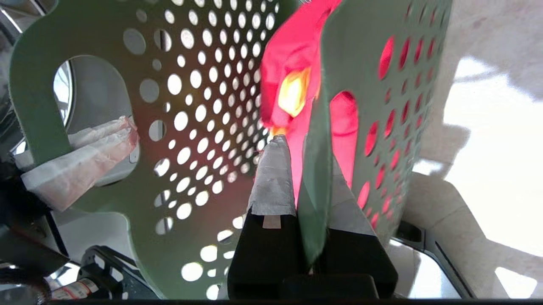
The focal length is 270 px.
Where along the depth axis is the point at (504, 172), counting from the camera?
1) 335 millimetres
2) 547 millimetres
2
What's the as-the-crow-flies distance from the point at (512, 177) to the point at (485, 253)?
1) 117 millimetres
2) 186 millimetres
2
what is distance of the point at (451, 116) to the camera
1) 314 millimetres
2) 573 millimetres
2
Find the distance between the point at (487, 253) and the camera.
1) 597 millimetres
2) 323 millimetres
1
Give the depth of the point at (527, 107) relative to the camera.
1) 160 millimetres
2) 285 millimetres
3) 506 millimetres
4) 900 millimetres
3
I want to know how far the point at (512, 177) is from the camera.
1) 543 millimetres
2) 779 millimetres
1
Let me know the depth of the point at (457, 169).
1) 588 millimetres
2) 289 millimetres
1
